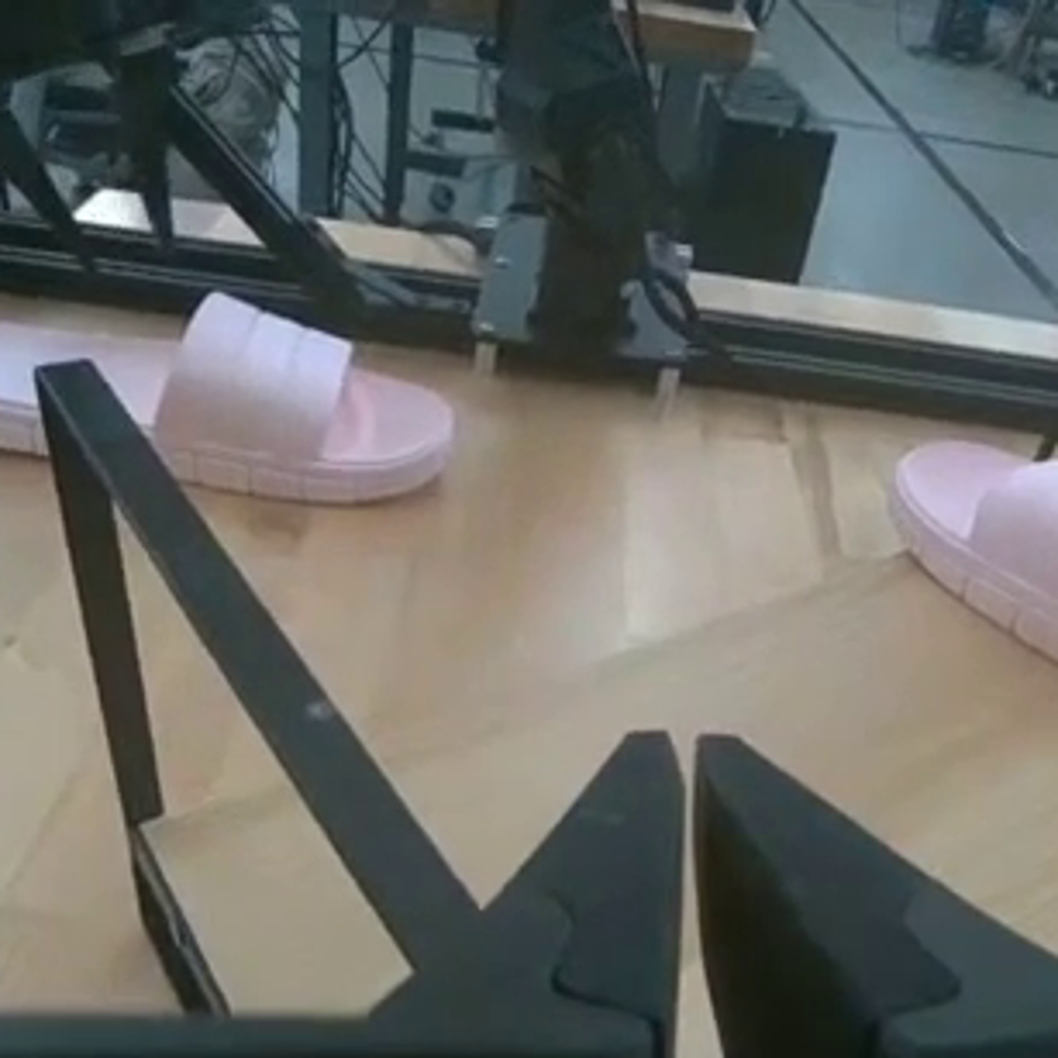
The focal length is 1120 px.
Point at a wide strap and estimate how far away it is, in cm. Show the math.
Location: (263, 367)
Edges: (177, 364), (328, 422)
Apparent size = √((328 − 177)² + (422 − 364)²) = 162 px
Physical size ≈ 6.9 cm
Distance from the camera = focal length × physical size / apparent size = 1120 × 6.9 / 162 = 47.7 cm
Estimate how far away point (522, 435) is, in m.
0.57
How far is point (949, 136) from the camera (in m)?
3.99
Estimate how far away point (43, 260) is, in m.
0.62
